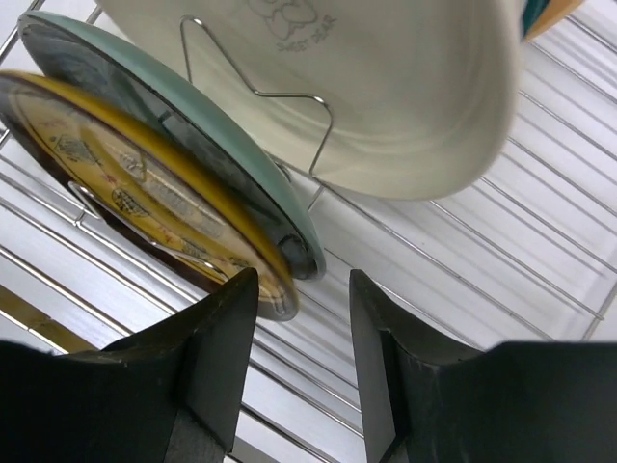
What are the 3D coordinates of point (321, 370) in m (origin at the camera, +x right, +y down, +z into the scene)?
(0.003, 0.094, 0.251)

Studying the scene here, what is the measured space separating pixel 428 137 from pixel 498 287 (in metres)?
0.147

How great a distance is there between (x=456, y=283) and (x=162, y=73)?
22.0cm

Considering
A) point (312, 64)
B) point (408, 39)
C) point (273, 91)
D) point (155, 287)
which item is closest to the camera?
point (408, 39)

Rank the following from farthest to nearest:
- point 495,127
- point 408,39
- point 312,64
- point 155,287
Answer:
point 155,287, point 312,64, point 408,39, point 495,127

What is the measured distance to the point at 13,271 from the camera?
24.0 cm

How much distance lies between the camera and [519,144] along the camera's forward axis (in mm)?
243

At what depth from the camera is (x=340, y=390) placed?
9.89 inches

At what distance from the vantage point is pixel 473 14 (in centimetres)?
9.8

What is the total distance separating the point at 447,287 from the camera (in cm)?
25.5

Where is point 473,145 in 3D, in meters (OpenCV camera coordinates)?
(0.052, -0.028, 0.125)

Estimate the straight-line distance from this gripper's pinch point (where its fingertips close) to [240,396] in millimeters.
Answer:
49

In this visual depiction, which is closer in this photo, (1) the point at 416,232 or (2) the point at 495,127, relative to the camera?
(2) the point at 495,127

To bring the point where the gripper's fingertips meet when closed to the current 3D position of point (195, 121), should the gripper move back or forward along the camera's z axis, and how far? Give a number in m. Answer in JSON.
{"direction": "back", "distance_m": 0.047}

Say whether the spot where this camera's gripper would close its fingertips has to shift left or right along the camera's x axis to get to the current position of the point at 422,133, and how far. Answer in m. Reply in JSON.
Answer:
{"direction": "right", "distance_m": 0.051}

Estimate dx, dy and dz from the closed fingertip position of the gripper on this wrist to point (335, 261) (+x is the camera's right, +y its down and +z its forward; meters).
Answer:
(0.018, 0.003, 0.102)

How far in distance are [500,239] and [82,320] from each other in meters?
0.282

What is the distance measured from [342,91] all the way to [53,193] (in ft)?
0.651

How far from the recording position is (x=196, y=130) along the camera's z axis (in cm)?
10.5

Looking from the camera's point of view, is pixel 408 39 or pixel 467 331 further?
pixel 467 331

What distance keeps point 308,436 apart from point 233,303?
184 millimetres

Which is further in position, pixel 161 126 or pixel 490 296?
pixel 490 296

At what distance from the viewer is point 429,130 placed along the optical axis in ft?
0.513

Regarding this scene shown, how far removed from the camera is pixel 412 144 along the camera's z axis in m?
0.172

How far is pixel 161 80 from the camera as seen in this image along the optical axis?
102 mm

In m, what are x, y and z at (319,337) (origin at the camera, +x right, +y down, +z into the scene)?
(0.002, 0.072, 0.251)

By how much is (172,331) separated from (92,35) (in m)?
0.084
